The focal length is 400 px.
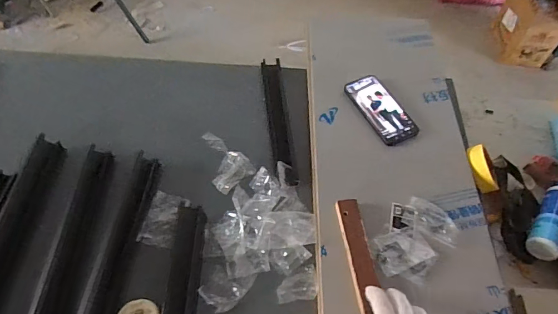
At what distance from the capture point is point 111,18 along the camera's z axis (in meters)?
2.10

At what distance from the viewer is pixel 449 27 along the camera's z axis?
6.884 feet

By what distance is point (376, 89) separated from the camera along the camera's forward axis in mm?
807

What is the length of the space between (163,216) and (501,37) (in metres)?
1.87

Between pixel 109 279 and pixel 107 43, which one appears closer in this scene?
pixel 109 279

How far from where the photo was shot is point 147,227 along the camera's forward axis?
679mm

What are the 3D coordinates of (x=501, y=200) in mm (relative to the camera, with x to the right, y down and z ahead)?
(419, 81, 763)

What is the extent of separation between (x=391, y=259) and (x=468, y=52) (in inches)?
69.15

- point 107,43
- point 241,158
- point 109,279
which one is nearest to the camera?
point 109,279

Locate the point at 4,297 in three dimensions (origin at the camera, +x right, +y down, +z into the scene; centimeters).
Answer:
(-41.5, 21.2, 60.5)

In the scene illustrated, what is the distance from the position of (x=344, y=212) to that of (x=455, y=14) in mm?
1846

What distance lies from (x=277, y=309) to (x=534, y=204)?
1.795 feet

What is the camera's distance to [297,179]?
2.406ft

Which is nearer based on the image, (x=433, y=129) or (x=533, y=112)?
(x=433, y=129)

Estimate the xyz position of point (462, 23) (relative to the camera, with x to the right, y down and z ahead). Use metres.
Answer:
(0.934, -0.681, 2.067)

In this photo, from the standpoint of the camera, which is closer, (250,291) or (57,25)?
(250,291)

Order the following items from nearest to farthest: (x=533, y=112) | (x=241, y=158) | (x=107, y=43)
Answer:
1. (x=241, y=158)
2. (x=533, y=112)
3. (x=107, y=43)

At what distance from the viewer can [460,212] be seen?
26.68 inches

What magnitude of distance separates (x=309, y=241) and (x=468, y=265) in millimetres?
248

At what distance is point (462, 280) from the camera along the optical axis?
615 mm

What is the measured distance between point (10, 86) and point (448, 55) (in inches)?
76.46

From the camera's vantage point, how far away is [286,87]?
0.86 m

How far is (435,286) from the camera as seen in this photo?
0.61 metres
